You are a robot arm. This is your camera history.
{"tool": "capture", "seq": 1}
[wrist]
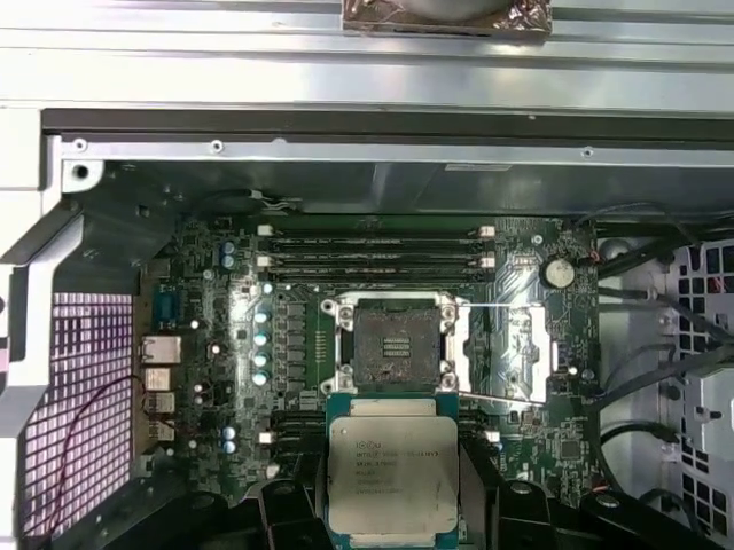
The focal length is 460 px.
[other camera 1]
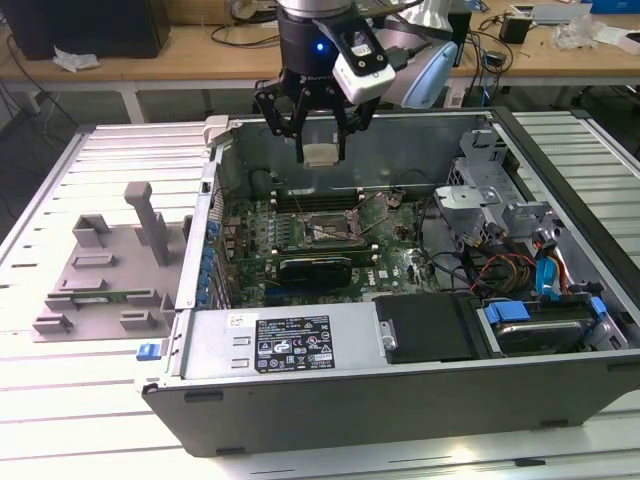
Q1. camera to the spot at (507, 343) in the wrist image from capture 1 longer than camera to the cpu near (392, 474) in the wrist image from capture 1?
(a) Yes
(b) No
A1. (a)

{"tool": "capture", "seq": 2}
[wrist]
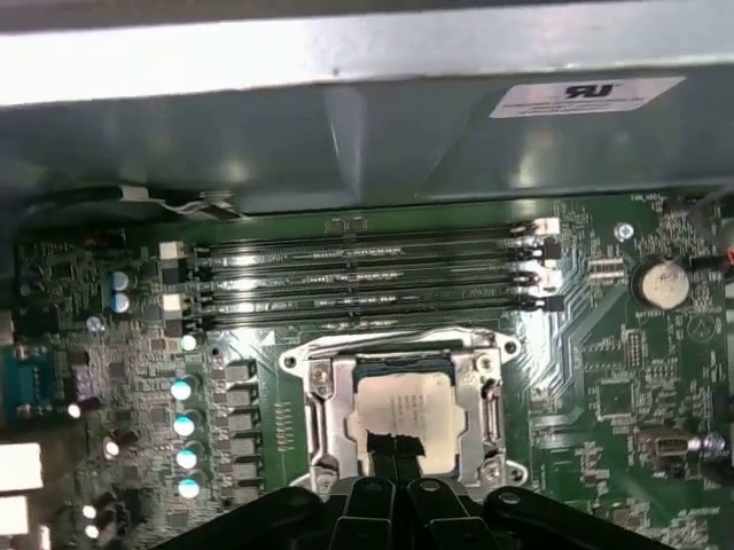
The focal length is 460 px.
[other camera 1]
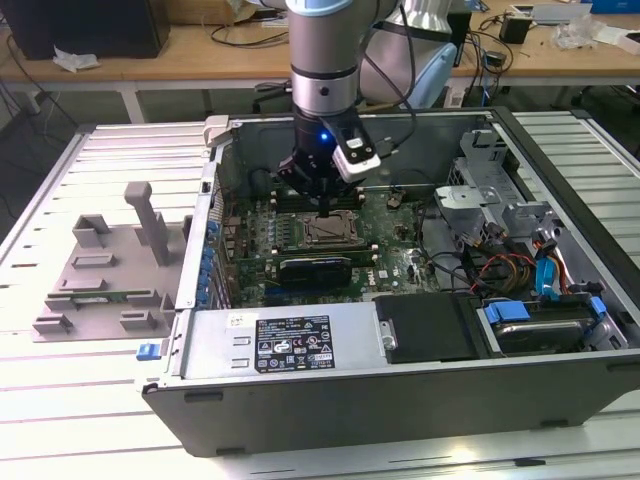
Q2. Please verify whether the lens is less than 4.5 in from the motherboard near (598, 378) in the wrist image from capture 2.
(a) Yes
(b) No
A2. (b)

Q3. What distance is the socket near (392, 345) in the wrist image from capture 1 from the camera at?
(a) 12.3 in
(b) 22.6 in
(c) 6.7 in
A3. (a)

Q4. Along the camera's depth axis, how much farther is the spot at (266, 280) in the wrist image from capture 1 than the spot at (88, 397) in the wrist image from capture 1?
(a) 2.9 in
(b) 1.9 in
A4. (a)

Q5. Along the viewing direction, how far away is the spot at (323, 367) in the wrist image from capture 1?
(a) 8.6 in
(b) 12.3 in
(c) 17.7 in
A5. (b)

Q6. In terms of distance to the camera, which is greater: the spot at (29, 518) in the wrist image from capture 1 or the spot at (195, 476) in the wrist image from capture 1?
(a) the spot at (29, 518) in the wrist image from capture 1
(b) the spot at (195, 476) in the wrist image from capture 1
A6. (b)

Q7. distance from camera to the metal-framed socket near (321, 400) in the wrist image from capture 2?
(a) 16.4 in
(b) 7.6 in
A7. (b)

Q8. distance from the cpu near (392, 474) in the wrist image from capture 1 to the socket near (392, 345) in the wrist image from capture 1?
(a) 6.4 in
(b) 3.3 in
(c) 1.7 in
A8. (a)

